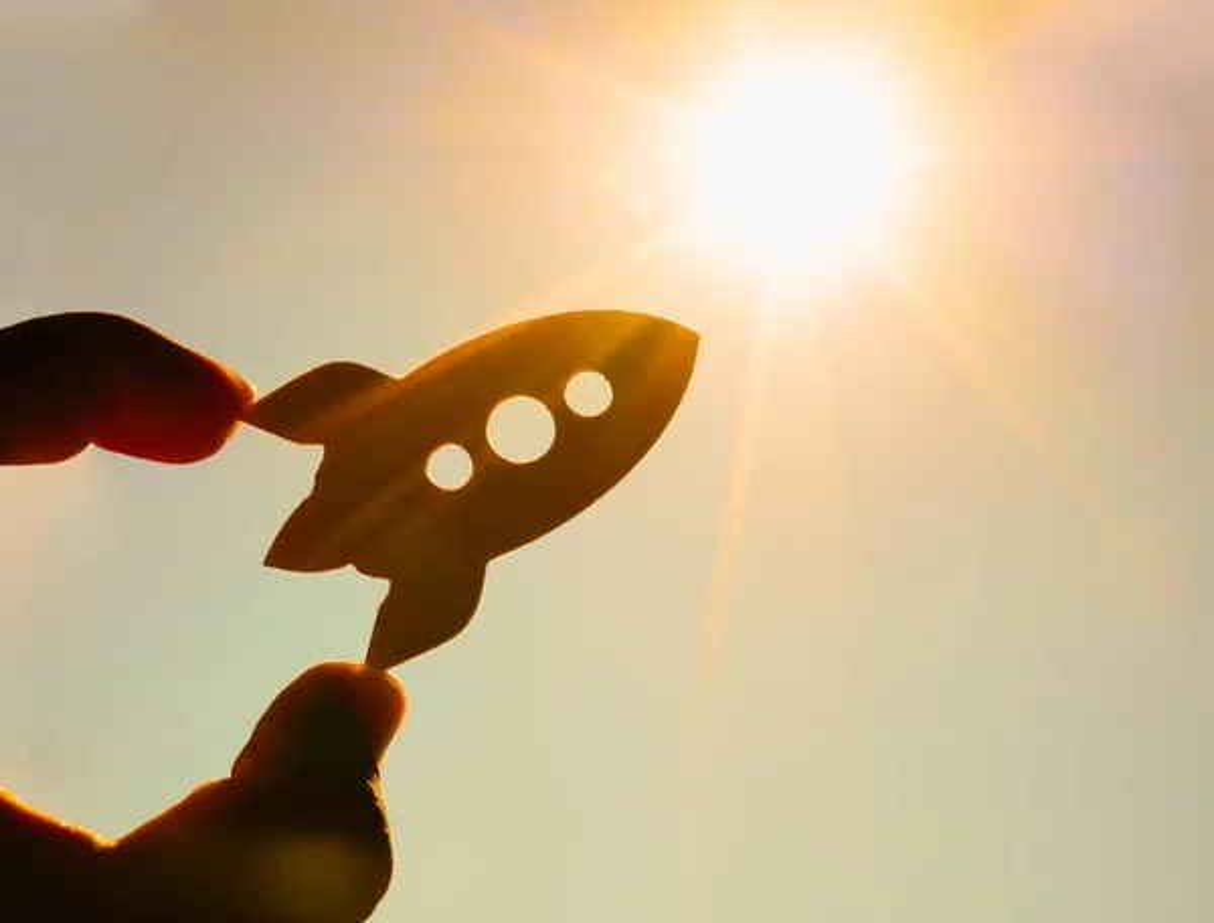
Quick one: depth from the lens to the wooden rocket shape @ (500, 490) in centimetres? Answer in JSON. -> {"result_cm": 17}
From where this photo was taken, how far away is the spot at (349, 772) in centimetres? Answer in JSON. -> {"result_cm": 14}
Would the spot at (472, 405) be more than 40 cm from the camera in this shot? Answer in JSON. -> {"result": false}
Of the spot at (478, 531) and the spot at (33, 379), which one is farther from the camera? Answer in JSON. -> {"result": "spot at (478, 531)"}
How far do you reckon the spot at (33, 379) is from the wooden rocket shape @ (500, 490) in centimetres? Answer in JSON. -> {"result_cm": 5}
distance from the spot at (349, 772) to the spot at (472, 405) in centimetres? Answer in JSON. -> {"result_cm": 5}
